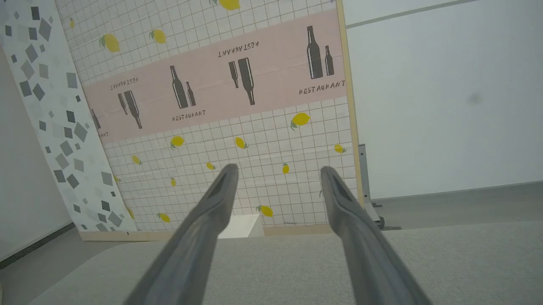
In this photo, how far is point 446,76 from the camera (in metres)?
0.78

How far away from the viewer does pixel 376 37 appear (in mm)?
800

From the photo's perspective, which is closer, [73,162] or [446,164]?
[446,164]

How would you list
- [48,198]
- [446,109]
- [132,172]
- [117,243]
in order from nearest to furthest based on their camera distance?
1. [446,109]
2. [132,172]
3. [117,243]
4. [48,198]

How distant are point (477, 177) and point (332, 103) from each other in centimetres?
71.0

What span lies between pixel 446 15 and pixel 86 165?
177.0 cm

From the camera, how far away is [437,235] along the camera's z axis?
0.35 metres

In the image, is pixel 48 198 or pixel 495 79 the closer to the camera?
pixel 495 79

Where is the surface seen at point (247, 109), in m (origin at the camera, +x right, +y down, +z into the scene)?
(-0.094, -0.168, 0.822)

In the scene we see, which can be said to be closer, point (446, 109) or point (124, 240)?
point (446, 109)

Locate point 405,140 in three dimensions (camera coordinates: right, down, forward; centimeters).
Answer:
(56.2, -5.1, 87.1)

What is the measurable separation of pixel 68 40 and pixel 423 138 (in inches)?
64.27

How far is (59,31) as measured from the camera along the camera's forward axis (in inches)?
35.69

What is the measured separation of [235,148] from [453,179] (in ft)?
3.06

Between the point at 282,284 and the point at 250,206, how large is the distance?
0.64m

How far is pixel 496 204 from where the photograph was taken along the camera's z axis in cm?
80.7

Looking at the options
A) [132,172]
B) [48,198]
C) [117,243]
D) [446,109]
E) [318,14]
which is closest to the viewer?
[318,14]

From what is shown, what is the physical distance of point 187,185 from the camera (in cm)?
98.5

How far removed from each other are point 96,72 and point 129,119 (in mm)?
257

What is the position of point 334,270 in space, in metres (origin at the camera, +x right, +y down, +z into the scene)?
(0.096, 0.181, 0.316)

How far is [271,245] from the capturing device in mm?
406

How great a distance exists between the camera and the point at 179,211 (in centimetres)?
103.8

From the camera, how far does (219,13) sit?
0.75 metres
